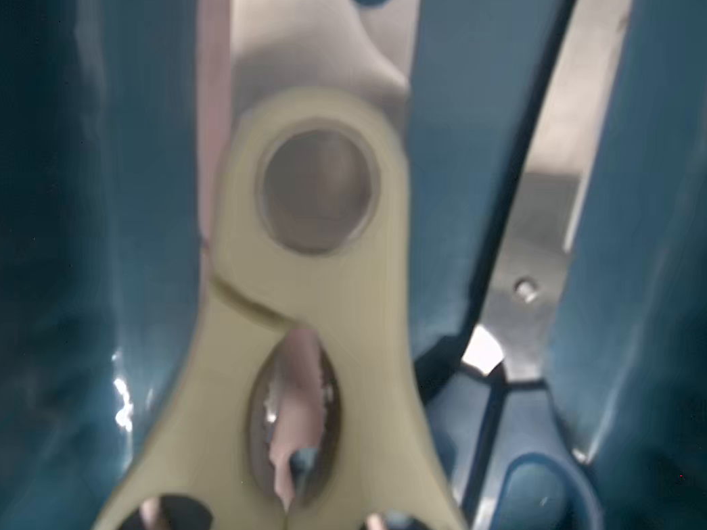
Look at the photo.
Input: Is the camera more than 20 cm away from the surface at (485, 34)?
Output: nope
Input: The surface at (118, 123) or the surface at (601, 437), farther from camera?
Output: the surface at (601, 437)
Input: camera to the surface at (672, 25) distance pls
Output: 9.6 cm
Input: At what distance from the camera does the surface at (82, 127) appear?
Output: 9.8 cm
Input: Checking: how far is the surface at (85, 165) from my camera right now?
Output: 10.0 cm
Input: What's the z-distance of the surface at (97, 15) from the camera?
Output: 9.5 cm
